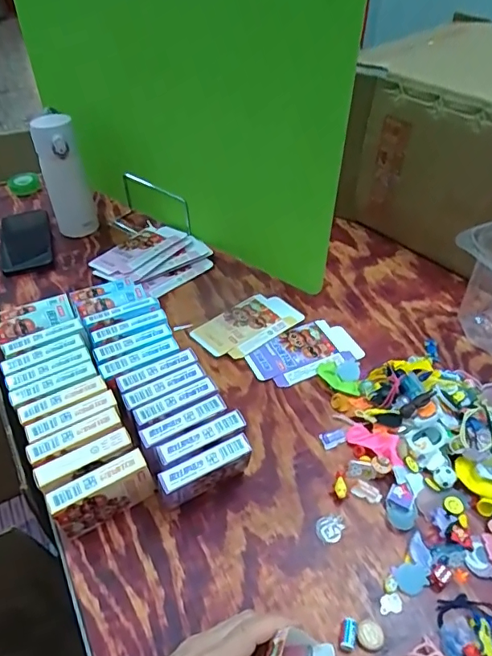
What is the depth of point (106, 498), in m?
0.462
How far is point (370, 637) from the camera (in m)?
0.417
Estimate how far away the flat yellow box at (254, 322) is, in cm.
69.0
